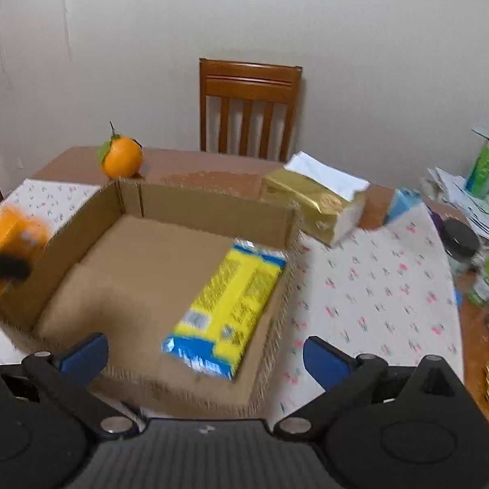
Reading the scene left to right like a line of text, which comes first, the long yellow-and-blue plastic snack pack @ <211, 337> or the tissue pack @ <331, 216>?
=> the long yellow-and-blue plastic snack pack
To line the long yellow-and-blue plastic snack pack @ <211, 337> up vertically with the tissue pack @ <331, 216> in the picture, must the long yellow-and-blue plastic snack pack @ <211, 337> slide to the left?
=> no
